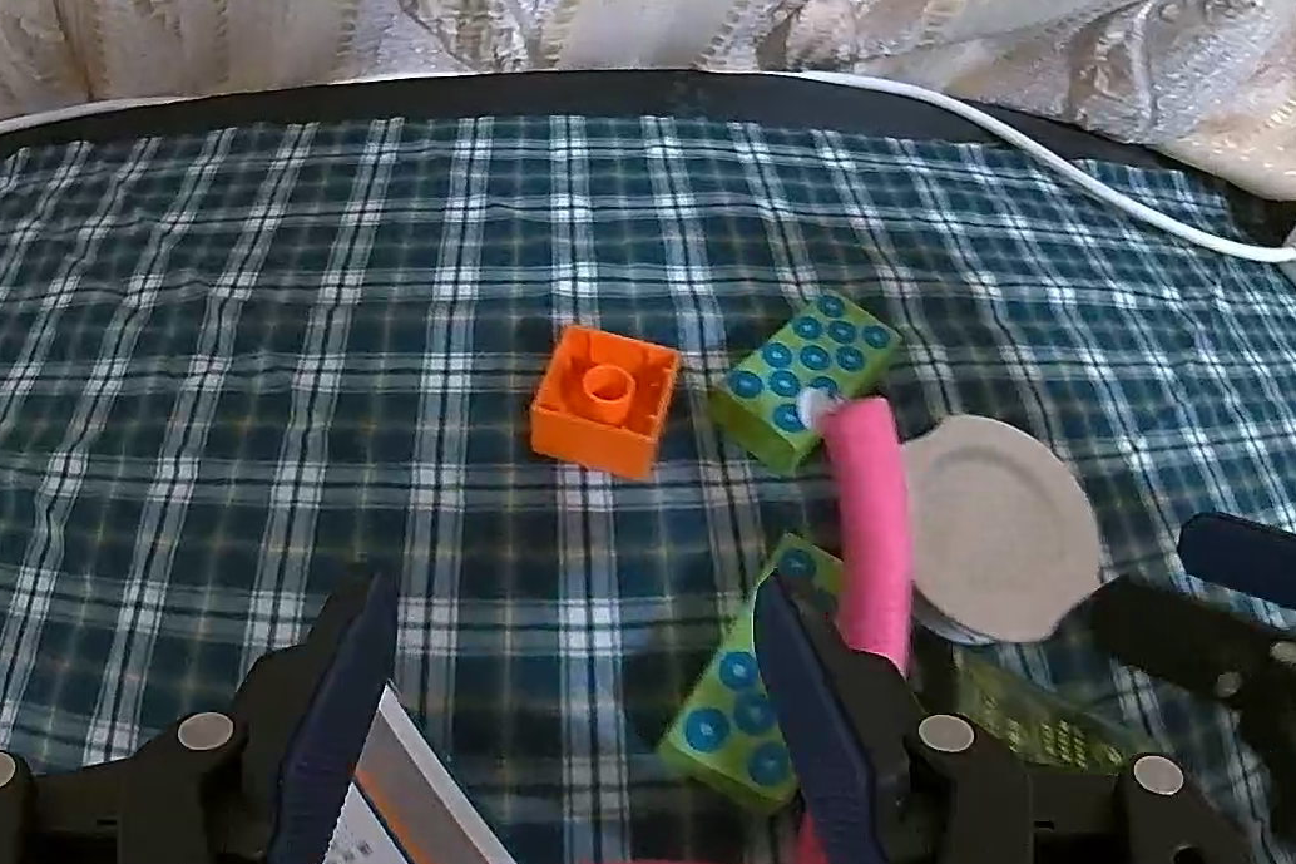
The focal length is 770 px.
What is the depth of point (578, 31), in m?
0.33
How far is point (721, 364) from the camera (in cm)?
23.0
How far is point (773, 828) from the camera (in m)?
0.14
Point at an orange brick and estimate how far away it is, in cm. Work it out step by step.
Position in the image: (606, 391)
Edge pixels: (584, 465), (620, 334)
Size in pixels = √((620 - 584)² + (465 - 334)²) = 136 px
Real size ≈ 3.6 cm
Depth = focal length · real size / size in pixels = 770 · 3.6 / 136 = 20.4 cm
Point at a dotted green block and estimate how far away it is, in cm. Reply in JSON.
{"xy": [835, 351], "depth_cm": 21.7}
